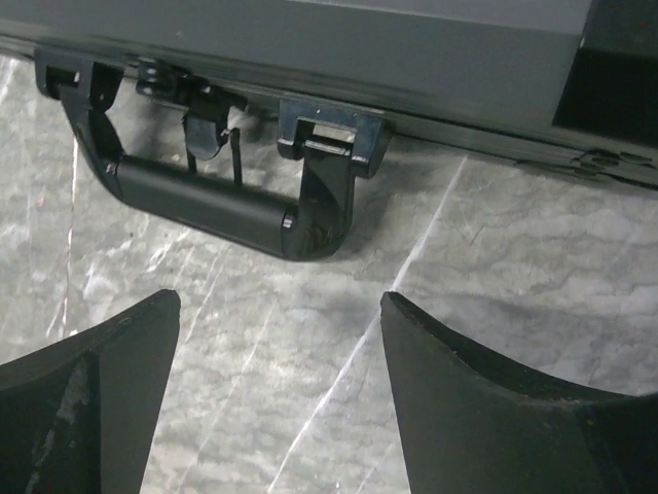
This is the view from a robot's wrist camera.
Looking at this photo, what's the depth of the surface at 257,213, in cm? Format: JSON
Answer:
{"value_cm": 17.9}
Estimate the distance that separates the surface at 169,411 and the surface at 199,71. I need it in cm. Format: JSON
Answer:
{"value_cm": 17.3}
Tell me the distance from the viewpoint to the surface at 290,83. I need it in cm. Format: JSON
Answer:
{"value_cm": 12.3}
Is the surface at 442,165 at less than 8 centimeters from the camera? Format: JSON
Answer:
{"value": false}
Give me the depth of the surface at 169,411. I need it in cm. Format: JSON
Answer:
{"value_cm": 22.8}
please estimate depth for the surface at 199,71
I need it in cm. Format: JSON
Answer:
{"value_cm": 13.7}
